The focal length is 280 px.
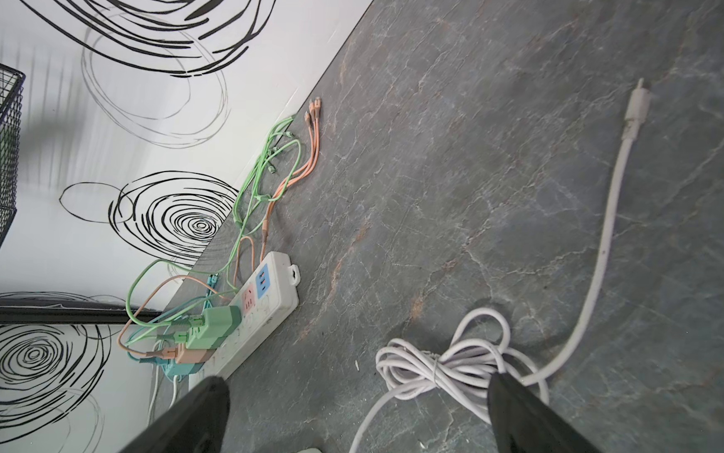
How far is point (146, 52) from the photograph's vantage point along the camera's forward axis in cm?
39.9

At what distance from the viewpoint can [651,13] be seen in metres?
0.171

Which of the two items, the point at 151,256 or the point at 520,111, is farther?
the point at 151,256

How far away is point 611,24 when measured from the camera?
0.184 meters

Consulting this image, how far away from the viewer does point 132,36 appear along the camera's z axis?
38.1 centimetres

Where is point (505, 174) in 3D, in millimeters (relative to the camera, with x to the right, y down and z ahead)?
(107, -36, 210)

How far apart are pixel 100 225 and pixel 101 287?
268mm

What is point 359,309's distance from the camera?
0.282m

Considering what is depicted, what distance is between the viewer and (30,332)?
0.698 m

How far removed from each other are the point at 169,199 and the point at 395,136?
1.792 ft

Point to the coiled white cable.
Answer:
(441, 361)

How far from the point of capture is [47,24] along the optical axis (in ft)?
1.146

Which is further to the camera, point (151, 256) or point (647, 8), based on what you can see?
point (151, 256)

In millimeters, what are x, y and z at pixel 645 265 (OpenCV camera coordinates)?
(149, 19, 150)

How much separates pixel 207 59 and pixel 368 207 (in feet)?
1.145

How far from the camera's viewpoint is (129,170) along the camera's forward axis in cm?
52.8

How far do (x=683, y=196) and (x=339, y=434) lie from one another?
0.980 ft

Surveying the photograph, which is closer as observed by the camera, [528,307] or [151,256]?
[528,307]
